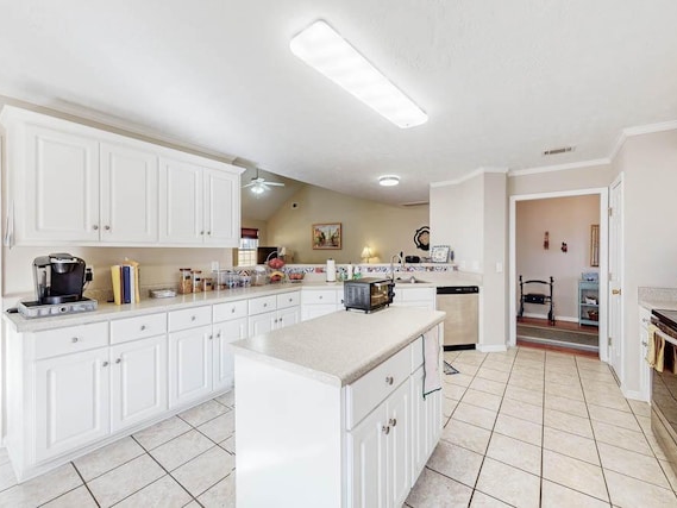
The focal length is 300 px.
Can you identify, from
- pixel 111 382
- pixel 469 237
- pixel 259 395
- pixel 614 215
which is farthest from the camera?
pixel 469 237

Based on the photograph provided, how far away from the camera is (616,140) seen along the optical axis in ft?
9.37

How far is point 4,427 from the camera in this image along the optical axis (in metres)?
2.16

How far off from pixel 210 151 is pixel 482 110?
272cm

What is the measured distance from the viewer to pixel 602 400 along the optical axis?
2.56 metres

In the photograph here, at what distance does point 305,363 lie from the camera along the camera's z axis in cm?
117

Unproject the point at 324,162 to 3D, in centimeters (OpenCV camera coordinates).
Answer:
(-17, -114, 376)

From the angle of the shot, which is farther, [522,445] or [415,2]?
[522,445]

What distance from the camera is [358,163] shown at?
3.83m

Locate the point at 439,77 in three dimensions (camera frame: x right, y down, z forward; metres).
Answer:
(0.64, -1.12, 1.89)

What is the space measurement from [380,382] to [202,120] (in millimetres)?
2477

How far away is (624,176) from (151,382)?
440 centimetres

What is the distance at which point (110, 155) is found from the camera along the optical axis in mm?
2366

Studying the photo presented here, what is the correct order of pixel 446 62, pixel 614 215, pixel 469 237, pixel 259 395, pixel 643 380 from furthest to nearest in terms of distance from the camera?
pixel 469 237, pixel 614 215, pixel 643 380, pixel 446 62, pixel 259 395

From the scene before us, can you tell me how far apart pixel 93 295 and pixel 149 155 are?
1.23 meters

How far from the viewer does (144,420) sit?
2.28 m

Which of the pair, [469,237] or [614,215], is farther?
[469,237]

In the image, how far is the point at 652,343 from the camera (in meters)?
1.90

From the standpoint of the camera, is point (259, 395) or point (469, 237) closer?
point (259, 395)

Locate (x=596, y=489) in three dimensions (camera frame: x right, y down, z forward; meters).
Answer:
(1.43, 1.31, 1.62)

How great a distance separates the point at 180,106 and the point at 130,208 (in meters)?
0.90

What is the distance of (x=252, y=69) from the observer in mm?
1844

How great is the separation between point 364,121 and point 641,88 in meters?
1.93
